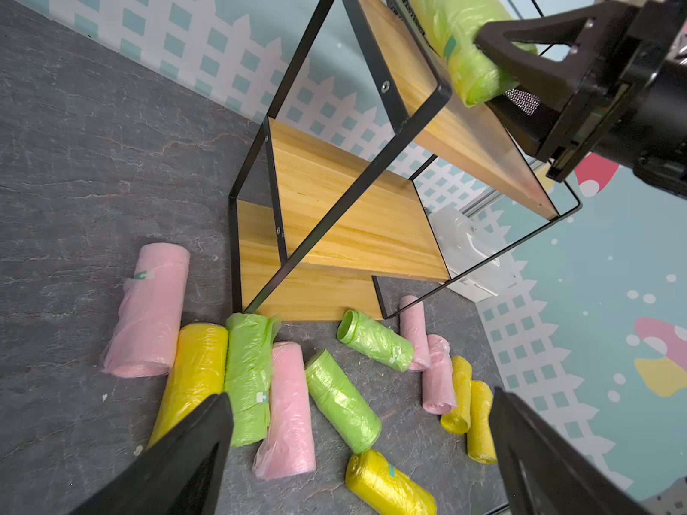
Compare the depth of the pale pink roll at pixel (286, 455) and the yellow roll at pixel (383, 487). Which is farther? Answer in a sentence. Ranking the pale pink roll at pixel (286, 455) and the yellow roll at pixel (383, 487) by depth, the farther comes out as the yellow roll.
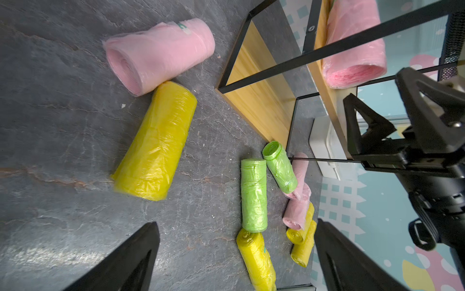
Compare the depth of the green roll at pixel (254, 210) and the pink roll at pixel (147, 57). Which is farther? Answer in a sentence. Ranking the green roll at pixel (254, 210) and the pink roll at pixel (147, 57) by depth, the farther comes out as the green roll.
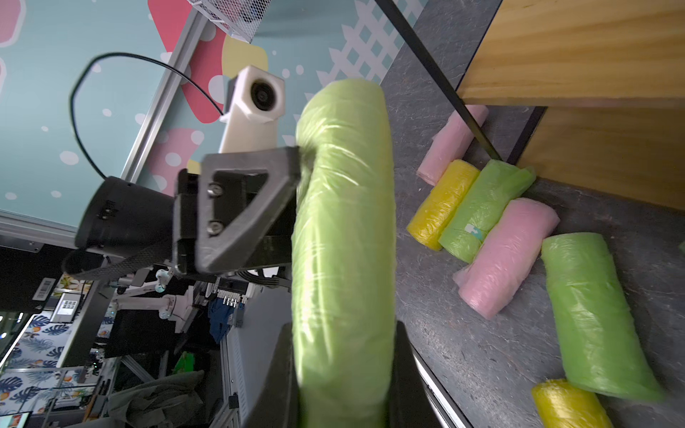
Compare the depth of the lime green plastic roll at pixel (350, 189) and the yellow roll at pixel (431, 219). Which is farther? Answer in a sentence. Ranking the lime green plastic roll at pixel (350, 189) and the yellow roll at pixel (431, 219) by depth, the farther comes out as the yellow roll.
